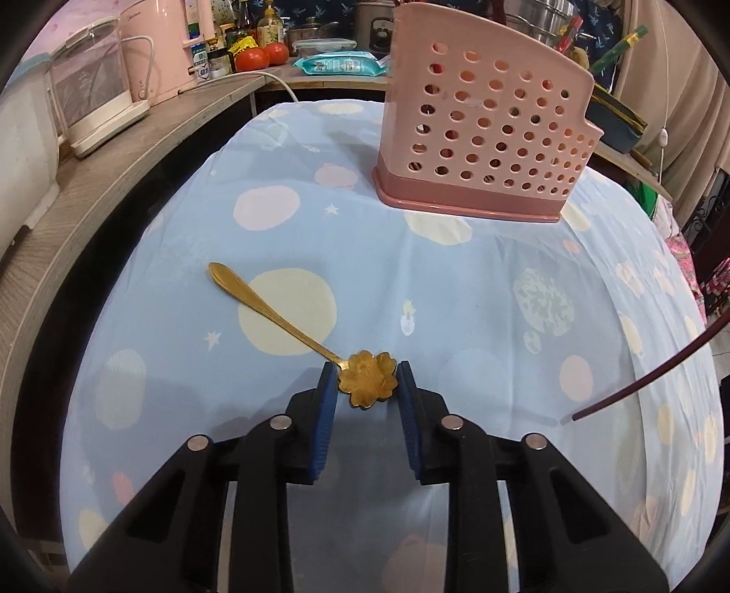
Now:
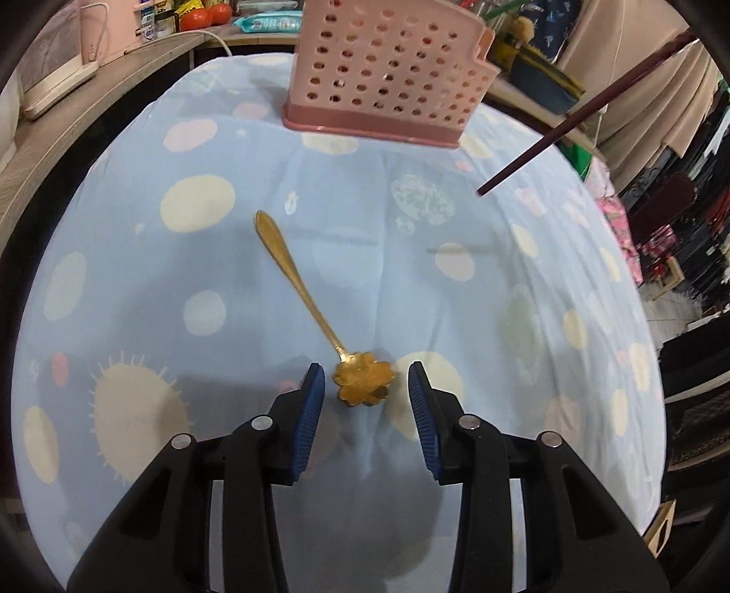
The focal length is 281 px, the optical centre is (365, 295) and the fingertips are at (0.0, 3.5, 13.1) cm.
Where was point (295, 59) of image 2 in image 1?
[391, 117]
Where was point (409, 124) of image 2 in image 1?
[518, 199]
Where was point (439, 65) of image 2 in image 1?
[551, 130]
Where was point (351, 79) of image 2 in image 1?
[461, 147]
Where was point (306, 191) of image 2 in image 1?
[423, 300]
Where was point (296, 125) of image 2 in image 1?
[396, 200]
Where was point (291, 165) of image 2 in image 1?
[402, 262]
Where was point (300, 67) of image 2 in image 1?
[400, 129]
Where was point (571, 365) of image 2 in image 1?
[659, 463]
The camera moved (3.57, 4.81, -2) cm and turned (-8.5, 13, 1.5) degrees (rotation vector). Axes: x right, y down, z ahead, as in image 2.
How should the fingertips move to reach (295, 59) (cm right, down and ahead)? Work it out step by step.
Match in image 1: (391, 117)
Lens distortion: too large to triangulate
Depth by eye: about 16.0 cm
Right of the camera: about -5.7 cm
Down from the camera: about -19.0 cm
From the fingertips = (right, down, depth) - fingertips = (-5.7, -19.0, 16.0) - (0.0, 3.5, 13.1) = (-5.7, -22.5, 2.9) cm
Between the fingers? no
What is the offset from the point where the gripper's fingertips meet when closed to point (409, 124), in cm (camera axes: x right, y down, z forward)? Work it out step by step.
Match in image 1: (518, 199)
Lens distortion: too large to triangulate
Depth by eye: about 22.2 cm
Right of the camera: about 4.0 cm
Down from the camera: about -15.7 cm
From the fingertips = (right, down, depth) - fingertips = (4.0, -15.7, 22.2) - (0.0, 3.5, 13.1) = (4.0, -19.2, 9.1) cm
Between the fingers? no
